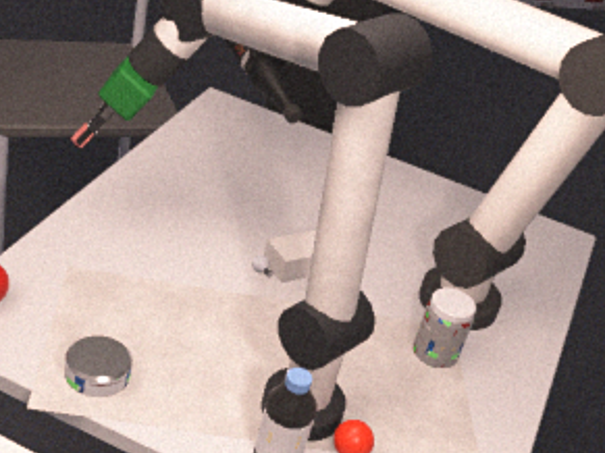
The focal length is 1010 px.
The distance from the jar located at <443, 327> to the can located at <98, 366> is 48 cm.
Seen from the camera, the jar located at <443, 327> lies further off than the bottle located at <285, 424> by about 23 cm.
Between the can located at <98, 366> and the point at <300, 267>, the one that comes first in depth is the can located at <98, 366>.
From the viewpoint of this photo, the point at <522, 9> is 136 cm away.
